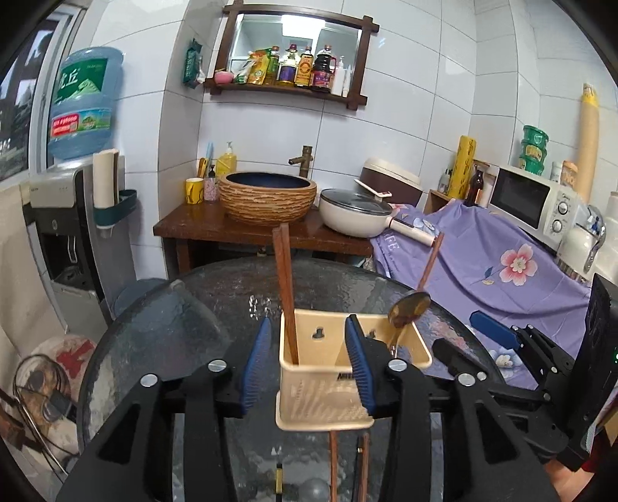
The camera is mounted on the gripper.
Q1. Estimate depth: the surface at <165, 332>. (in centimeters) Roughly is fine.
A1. Approx. 35 centimeters.

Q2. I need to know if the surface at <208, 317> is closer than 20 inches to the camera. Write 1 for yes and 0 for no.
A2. 1

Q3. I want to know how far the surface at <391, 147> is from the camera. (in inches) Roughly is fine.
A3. Approx. 43 inches.

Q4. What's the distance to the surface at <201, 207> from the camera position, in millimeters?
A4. Approx. 915 millimeters.

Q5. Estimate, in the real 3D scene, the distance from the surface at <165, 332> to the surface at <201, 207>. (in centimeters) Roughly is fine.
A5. Approx. 70 centimeters.

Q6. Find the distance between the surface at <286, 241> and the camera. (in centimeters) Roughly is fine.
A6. Approx. 21 centimeters.

